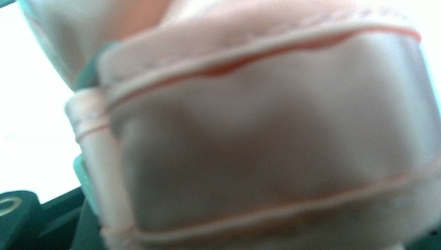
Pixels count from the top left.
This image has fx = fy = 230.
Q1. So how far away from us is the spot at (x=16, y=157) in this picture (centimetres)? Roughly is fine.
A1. 28cm

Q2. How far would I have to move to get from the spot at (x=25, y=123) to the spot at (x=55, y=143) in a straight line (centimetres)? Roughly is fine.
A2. 5cm

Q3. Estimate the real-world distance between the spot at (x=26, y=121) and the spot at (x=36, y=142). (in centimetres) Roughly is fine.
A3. 3cm

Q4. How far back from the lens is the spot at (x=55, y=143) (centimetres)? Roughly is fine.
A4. 29cm

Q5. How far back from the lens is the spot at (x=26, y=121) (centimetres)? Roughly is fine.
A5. 29cm

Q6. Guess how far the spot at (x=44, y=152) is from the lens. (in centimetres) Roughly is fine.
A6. 29cm

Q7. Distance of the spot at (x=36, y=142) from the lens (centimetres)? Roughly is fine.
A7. 29cm

